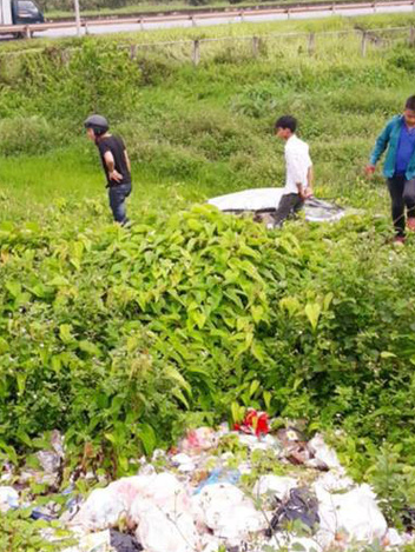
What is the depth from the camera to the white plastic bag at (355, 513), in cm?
381.4
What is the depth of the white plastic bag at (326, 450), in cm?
460.9
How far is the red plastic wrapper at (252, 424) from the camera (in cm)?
493.8
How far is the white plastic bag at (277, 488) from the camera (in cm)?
418.0
